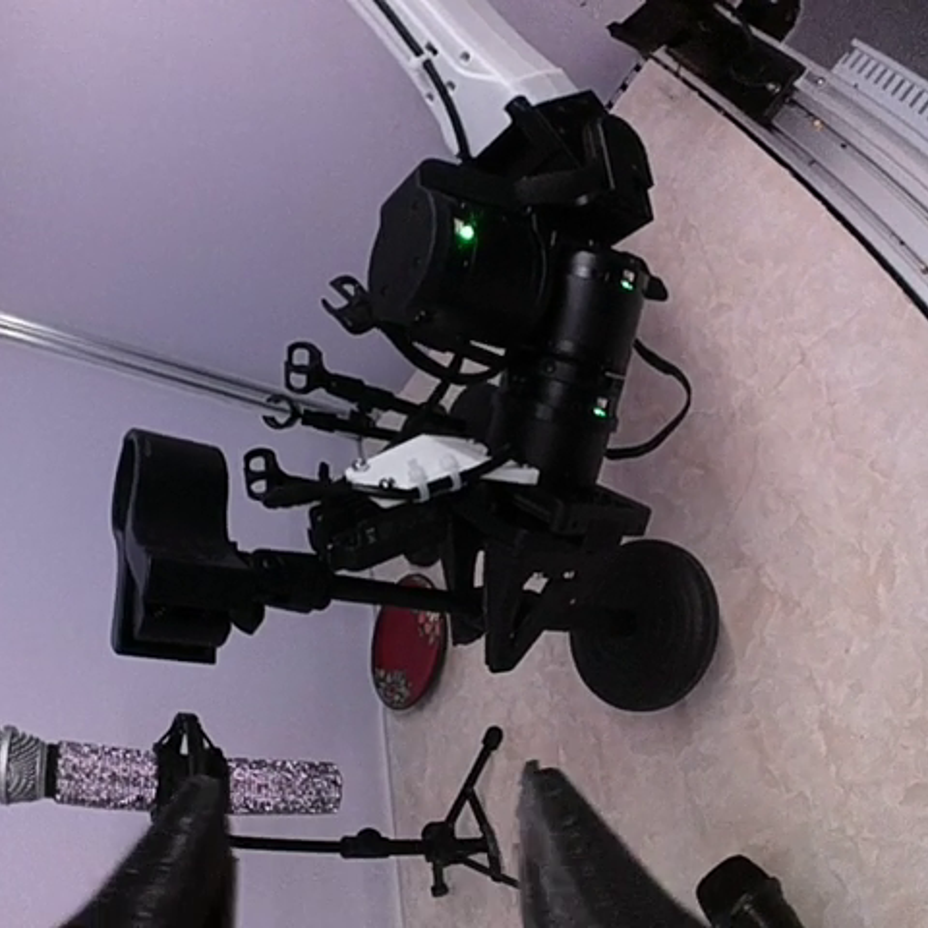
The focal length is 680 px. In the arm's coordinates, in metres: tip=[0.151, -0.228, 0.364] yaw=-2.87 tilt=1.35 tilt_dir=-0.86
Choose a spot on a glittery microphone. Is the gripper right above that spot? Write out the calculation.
Glittery microphone: pixel (12, 768)
Going straight down, the gripper lands: right of the image
Offset right in the image ~ -0.333 m
Offset up in the image ~ 0.041 m
Image right, in the arm's axes = (cos(yaw), sin(yaw)) = (cos(-2.87), sin(-2.87)) = (-0.963, -0.268)
Image up, in the arm's axes = (-sin(yaw), cos(yaw)) = (0.268, -0.963)
Move = offset right * image right + offset up * image up = -0.333 * (-0.963, -0.268) + 0.041 * (0.268, -0.963) = (0.332, 0.050) m
New position = tip + move = (0.151, -0.228) + (0.332, 0.050) = (0.483, -0.178) m
Length of the move = sqrt(0.332**2 + 0.050**2) = 0.336 m
Lined up (within 0.02 m)? 0.336 >= 0.02, so no
